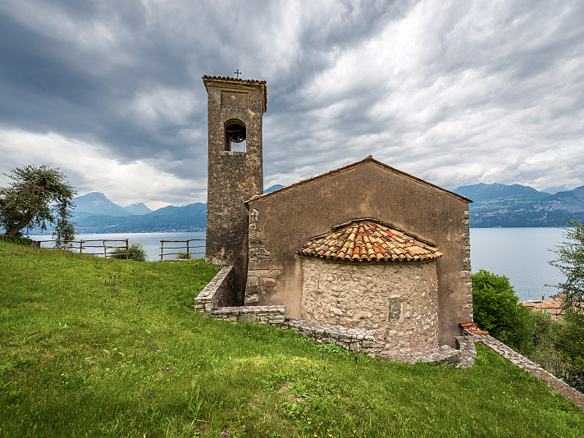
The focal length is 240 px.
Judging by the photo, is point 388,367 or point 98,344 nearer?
point 98,344

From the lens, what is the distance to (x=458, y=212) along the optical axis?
8131 mm

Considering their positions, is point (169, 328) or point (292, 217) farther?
point (292, 217)

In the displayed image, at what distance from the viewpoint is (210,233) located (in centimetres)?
1378

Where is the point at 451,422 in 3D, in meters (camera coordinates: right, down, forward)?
(2.50, 3.18, 3.62)

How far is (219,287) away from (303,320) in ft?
10.6

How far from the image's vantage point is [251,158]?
1372 cm

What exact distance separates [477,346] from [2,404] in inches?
398

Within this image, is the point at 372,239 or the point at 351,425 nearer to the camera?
the point at 351,425

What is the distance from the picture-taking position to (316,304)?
7296 mm

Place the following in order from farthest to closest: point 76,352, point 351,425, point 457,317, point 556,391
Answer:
point 457,317
point 556,391
point 76,352
point 351,425

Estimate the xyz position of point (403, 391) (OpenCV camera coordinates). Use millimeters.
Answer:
(2054, 3165, 4306)

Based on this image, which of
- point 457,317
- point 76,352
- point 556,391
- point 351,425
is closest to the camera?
point 351,425

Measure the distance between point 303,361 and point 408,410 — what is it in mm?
1883

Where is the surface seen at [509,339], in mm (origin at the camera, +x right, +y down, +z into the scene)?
(15105, 8317, 15794)

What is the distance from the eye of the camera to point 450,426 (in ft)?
11.6

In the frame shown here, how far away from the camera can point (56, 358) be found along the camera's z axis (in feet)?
12.7

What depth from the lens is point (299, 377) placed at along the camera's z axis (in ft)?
12.7

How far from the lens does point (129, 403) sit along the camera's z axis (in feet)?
10.1

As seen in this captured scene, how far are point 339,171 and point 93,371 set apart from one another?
24.4 ft

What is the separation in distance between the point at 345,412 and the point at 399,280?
3927 mm

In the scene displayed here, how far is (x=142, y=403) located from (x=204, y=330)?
2.95 meters

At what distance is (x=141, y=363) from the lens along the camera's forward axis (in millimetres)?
4096
